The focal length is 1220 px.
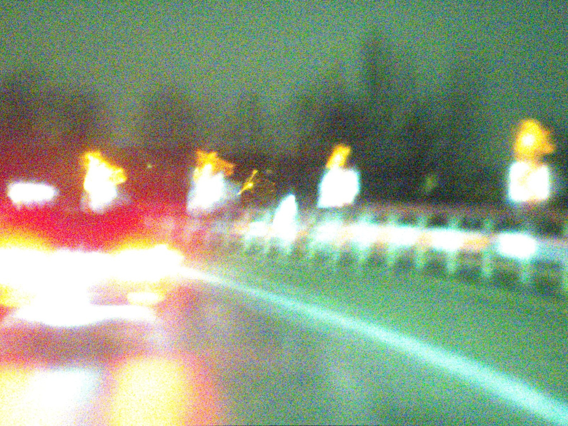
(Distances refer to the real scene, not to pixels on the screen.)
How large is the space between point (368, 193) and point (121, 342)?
1506 cm

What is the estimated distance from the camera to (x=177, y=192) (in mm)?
32652

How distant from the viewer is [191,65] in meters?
32.5

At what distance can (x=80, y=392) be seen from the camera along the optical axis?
10546 millimetres

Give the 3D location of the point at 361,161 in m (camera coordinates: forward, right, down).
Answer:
(25.35, 1.61, -1.06)

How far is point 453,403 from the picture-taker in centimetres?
938

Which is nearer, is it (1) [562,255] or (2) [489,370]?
(2) [489,370]

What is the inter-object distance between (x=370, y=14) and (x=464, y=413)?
16988mm

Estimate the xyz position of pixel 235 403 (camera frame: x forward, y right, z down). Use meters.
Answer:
(9.51, -0.38, 1.48)

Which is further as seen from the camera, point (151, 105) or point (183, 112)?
point (151, 105)

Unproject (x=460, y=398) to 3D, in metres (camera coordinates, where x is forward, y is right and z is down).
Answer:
(9.57, 1.39, 1.45)

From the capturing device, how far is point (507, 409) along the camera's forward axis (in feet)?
29.8

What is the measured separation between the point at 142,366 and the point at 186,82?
73.5ft

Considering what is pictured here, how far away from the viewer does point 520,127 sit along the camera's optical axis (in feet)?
58.5

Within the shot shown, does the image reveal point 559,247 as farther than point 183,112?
No

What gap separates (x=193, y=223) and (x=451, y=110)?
15.7 metres

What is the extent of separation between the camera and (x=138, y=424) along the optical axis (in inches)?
343

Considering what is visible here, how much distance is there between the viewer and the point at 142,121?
39851 mm

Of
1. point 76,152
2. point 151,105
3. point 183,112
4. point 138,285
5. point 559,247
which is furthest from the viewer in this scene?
point 76,152

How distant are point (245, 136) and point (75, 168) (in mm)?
16142

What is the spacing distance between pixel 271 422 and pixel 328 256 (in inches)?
658

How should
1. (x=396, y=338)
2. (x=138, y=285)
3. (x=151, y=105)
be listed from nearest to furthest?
1. (x=138, y=285)
2. (x=396, y=338)
3. (x=151, y=105)

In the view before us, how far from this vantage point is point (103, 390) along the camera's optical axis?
10468 millimetres
